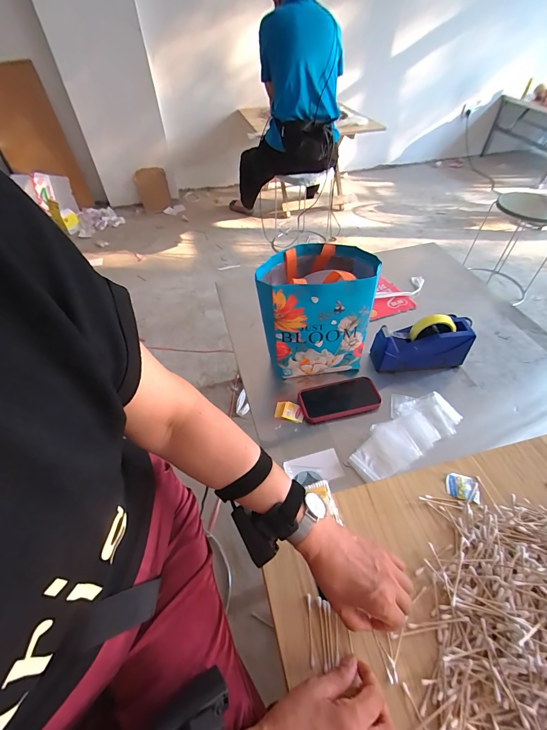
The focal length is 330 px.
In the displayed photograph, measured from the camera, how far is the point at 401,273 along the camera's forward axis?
1.153 meters

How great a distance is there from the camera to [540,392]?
72.7 centimetres

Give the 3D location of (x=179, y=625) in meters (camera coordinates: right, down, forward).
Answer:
(-0.104, 0.286, 0.358)

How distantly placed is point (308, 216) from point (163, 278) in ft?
3.776

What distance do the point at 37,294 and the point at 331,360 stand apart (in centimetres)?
61.3

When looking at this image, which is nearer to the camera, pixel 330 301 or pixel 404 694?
pixel 404 694

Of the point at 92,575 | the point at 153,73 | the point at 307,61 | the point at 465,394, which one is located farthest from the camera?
the point at 153,73

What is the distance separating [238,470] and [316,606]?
228 mm

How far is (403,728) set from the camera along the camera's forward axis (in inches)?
13.86

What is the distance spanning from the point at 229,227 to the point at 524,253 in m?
2.027

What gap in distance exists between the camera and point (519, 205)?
172.6 cm

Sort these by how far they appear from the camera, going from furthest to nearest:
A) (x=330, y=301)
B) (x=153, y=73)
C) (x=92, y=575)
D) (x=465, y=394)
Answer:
(x=153, y=73) → (x=465, y=394) → (x=330, y=301) → (x=92, y=575)

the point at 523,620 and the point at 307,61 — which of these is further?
the point at 307,61

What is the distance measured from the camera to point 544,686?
1.170 ft

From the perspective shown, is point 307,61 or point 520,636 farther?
point 307,61

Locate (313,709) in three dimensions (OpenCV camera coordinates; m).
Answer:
(0.039, 0.337, 0.320)

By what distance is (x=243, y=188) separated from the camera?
2.331m

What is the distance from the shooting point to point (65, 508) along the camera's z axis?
0.658 ft

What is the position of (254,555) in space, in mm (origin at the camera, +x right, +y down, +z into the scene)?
(-23, 226, 387)

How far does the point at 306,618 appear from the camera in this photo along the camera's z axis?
1.380 feet

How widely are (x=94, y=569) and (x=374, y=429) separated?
543 millimetres

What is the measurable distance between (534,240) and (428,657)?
265.5 centimetres

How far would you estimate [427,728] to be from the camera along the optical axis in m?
0.352
